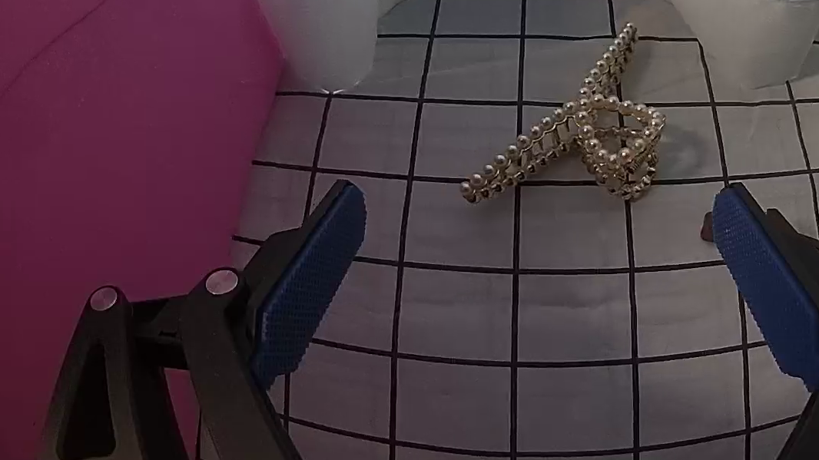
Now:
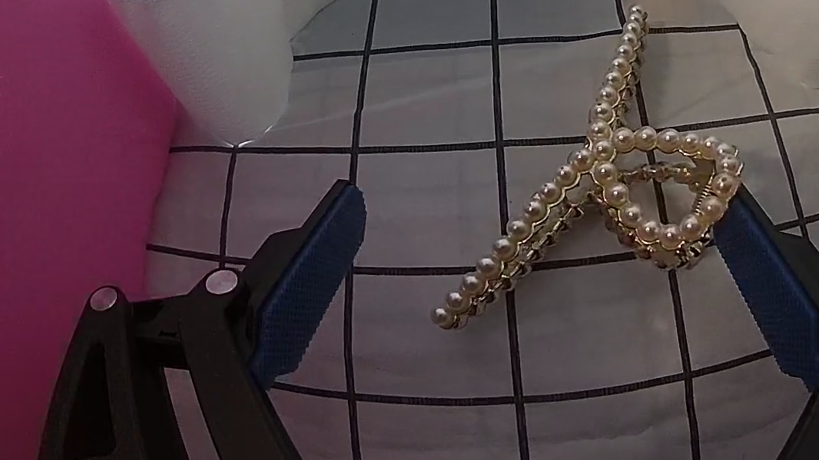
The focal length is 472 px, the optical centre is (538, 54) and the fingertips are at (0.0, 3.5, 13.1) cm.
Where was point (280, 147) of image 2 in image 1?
[364, 95]
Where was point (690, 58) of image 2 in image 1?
[659, 59]
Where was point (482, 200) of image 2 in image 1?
[502, 139]
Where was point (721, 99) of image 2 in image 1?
[676, 88]
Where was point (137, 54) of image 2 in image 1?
[266, 22]
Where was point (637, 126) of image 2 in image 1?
[614, 100]
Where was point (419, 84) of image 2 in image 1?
[465, 60]
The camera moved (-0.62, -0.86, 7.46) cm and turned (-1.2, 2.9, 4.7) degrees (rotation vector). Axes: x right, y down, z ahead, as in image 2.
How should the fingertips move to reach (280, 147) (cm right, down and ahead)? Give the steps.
Same point in image 1: (364, 95)
Lens distortion: too large to triangulate
Depth ≈ 14.1 cm
Right of the camera ≈ -8.8 cm
Down from the camera ≈ 3.2 cm
From the fingertips = (right, down, depth) − fingertips = (-8.8, 3.2, 14.1) − (0.0, 3.5, 13.1) = (-8.8, -0.3, 1.0) cm
Would the fingertips close on that exact spot? no
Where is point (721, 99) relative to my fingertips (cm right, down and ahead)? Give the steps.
Same point in image 1: (676, 88)
Lens distortion: small
With the camera's turn undone = (676, 88) rotated by (1.2, -2.9, -4.7) degrees = (652, 67)
Parallax in x = 652 − 721 = -69 px
Pixels from centre = 652 − 538 = 114 px
Depth = (focal length × move right − pixels from centre × move ahead) ÷ parallax = (472 × (-0.62) − 114 × 7.46) ÷ (-69) = (-292.64 − 850.44) ÷ (-69) = -1143.08 ÷ (-69) = 16.6 cm
Right of the camera ≈ 6.7 cm
Down from the camera ≈ 1.6 cm
From the fingertips = (right, down, depth) − fingertips = (6.7, 1.6, 16.6) − (0.0, 3.5, 13.1) = (6.7, -1.9, 3.5) cm
Would the fingertips close on that exact spot? no
